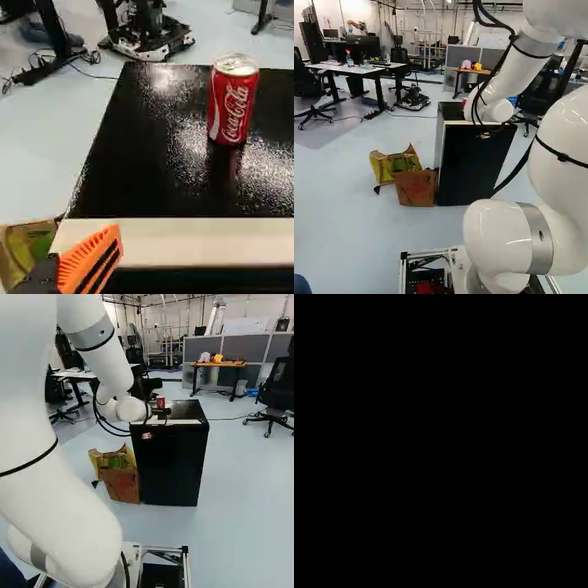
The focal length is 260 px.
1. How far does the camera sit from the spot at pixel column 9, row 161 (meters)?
1.57 m, roughly.
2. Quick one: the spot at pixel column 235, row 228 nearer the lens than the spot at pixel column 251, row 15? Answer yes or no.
yes
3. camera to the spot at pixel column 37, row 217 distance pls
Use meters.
1.28 m from the camera.
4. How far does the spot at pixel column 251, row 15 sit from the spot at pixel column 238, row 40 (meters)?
roughly 0.73 m
